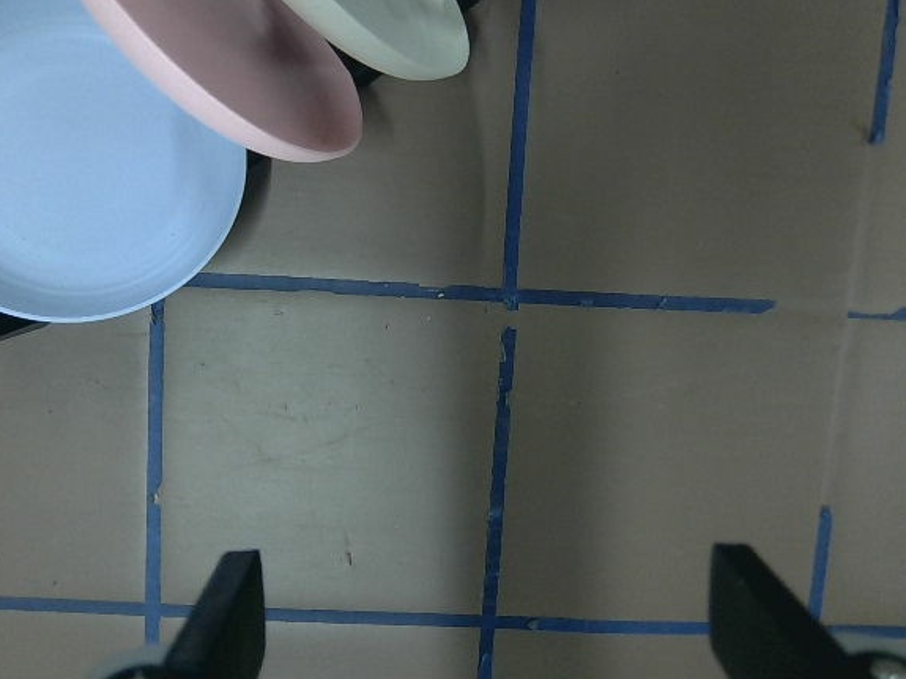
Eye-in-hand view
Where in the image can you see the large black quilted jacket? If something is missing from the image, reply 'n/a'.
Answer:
n/a
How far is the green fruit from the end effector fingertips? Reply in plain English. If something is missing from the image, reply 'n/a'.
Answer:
n/a
